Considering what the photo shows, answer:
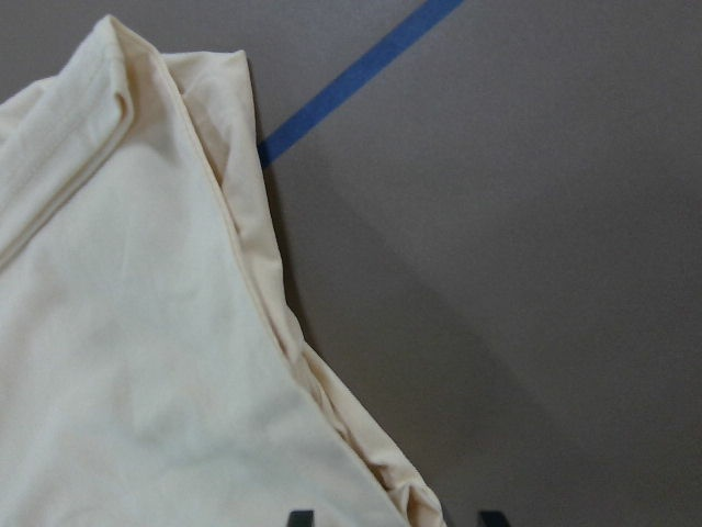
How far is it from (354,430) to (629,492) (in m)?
0.096

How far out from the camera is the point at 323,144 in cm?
20.6

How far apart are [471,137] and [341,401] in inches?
4.39

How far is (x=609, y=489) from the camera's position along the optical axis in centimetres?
17.1

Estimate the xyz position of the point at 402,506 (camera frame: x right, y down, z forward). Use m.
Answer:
(0.018, 0.087, 0.179)

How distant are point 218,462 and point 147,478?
38 mm

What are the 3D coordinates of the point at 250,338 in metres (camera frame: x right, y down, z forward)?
(-0.038, 0.029, 0.192)

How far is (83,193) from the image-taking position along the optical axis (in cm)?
23.0

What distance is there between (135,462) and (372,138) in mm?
170

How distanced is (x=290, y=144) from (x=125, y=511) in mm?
172

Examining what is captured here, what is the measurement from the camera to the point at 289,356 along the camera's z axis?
0.602 ft

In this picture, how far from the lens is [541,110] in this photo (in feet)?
0.600

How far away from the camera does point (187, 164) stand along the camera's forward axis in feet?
0.659

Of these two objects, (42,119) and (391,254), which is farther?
(42,119)

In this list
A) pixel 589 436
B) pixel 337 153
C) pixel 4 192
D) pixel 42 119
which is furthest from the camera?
pixel 4 192

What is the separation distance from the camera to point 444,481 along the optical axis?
186mm

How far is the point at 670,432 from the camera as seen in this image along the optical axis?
16.7 centimetres

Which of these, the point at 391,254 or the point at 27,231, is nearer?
the point at 391,254

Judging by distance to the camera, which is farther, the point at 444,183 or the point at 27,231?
the point at 27,231

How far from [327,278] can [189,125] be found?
0.273 feet

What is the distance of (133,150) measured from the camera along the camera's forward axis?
0.701 feet

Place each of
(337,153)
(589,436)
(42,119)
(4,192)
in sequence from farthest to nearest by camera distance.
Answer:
(4,192)
(42,119)
(337,153)
(589,436)

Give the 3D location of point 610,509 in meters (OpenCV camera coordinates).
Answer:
(0.087, 0.084, 0.171)
